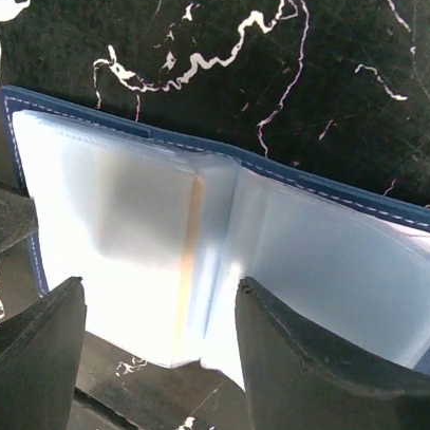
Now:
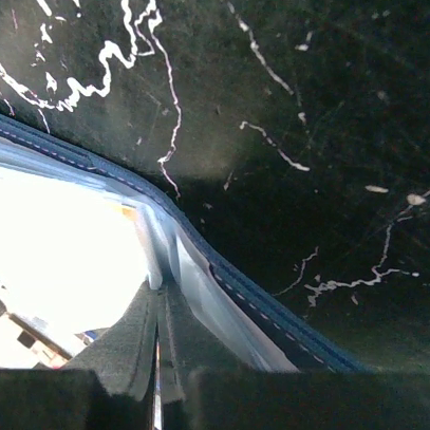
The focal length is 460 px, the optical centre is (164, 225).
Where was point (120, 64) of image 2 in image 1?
[258, 31]
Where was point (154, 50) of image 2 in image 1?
[298, 12]
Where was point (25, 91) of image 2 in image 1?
[131, 77]
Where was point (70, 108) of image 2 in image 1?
[179, 86]
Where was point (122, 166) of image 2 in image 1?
[211, 139]
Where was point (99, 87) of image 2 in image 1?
[225, 57]
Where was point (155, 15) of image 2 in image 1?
out of view
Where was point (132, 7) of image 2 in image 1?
out of view
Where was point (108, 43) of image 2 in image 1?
[253, 13]
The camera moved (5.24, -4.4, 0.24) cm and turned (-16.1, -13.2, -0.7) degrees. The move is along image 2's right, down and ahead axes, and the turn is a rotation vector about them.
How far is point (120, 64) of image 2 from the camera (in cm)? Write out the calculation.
Match in image 1: (258, 31)
Lens distortion: small
Without the rotation = (258, 31) rotated by (16.1, 13.2, 0.7) degrees = (413, -174)
Disparity in x = 413 - 120 = 293 px
Pixels from centre = 413 - 164 = 249 px
Depth = (focal length * move right - pixels from centre * move ahead) / disparity = (460 * 5.24 - 249 * 0.24) / 293 = (2410.4 - 59.76) / 293 = 2350.64 / 293 = 8.0 cm
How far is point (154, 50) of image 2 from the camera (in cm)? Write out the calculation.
Match in image 1: (298, 12)
Lens distortion: small
Without the rotation = (298, 12) rotated by (16.1, 13.2, 0.7) degrees = (475, -213)
Disparity in x = 475 - 154 = 321 px
Pixels from centre = 475 - 164 = 311 px
Depth = (focal length * move right - pixels from centre * move ahead) / disparity = (460 * 5.24 - 311 * 0.24) / 321 = (2410.4 - 74.64) / 321 = 2335.76 / 321 = 7.3 cm
